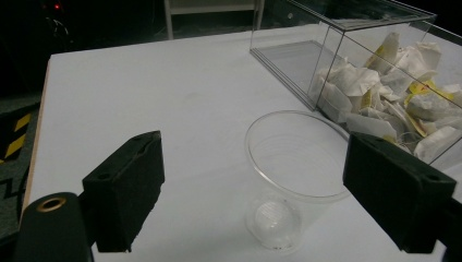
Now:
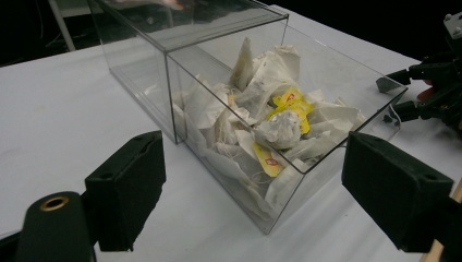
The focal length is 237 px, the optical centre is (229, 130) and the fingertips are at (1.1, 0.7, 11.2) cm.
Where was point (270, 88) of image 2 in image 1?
[417, 73]
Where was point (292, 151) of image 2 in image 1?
[439, 121]
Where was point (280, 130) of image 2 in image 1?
[435, 101]
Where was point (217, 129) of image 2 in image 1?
[366, 98]
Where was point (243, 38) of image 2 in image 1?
[388, 33]
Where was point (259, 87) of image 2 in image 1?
[405, 72]
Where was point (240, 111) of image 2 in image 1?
[385, 88]
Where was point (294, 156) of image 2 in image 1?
[442, 125]
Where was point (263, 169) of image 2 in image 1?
[414, 129]
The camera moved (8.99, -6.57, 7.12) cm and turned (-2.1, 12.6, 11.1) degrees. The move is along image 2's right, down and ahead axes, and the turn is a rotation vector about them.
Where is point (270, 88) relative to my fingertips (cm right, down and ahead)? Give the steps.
In image 1: (417, 73)
Lens distortion: small
With the camera's turn undone = (417, 73) rotated by (2.1, -12.6, -11.1) degrees = (333, 45)
Shift in x = 333 − 270 = 63 px
Pixels from centre = 333 − 229 = 104 px
Depth = (focal length × move right − pixels from centre × move ahead) / shift = (237 × 8.99 − 104 × 7.12) / 63 = (2130.63 − 740.48) / 63 = 1390.15 / 63 = 22.1 cm
Right of the camera = (x − centre x) × depth / focal length = (270 − 229) × 22.1 / 237 = 3.8 cm
Down from the camera = (y − centre y) × depth / focal length = (88 − 130) × 22.1 / 237 = -3.9 cm
From the fingertips = (right, down, depth) − fingertips = (3.8, -3.9, 22.1) − (1.1, 0.7, 11.2) = (2.7, -4.6, 10.9) cm
Would the fingertips close on that exact spot? no
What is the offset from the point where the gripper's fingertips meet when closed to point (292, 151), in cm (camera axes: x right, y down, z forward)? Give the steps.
In image 1: (439, 121)
Lens distortion: small
With the camera's turn undone = (439, 121) rotated by (2.1, -12.6, -11.1) degrees = (356, 84)
Shift in y = 84 − 151 = -67 px
Pixels from centre = 84 − 130 = -46 px
Depth = (focal length × move down − pixels from centre × move ahead) / shift = (237 × (-6.57) − (-46) × 7.12) / (-67) = (-1557.09 − (-327.52)) / (-67) = -1229.57 / (-67) = 18.4 cm
Right of the camera = (x − centre x) × depth / focal length = (292 − 229) × 18.4 / 237 = 4.9 cm
Down from the camera = (y − centre y) × depth / focal length = (151 − 130) × 18.4 / 237 = 1.6 cm
From the fingertips = (right, down, depth) − fingertips = (4.9, 1.6, 18.4) − (1.1, 0.7, 11.2) = (3.8, 0.9, 7.2) cm
Would the fingertips close on that exact spot? no
